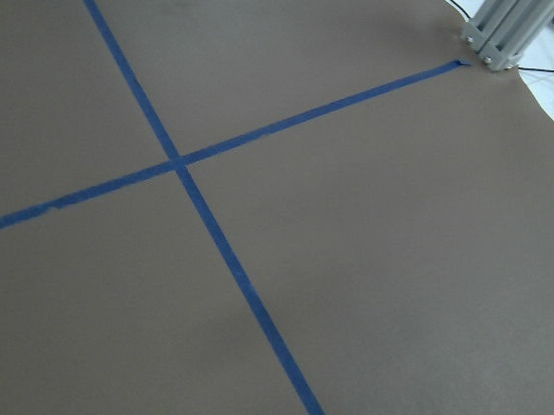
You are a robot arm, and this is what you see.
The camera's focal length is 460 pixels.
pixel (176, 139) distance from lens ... 40.1 cm
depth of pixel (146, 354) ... 31.2 cm
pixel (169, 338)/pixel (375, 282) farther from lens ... Pixel (375, 282)
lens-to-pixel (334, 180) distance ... 41.4 cm
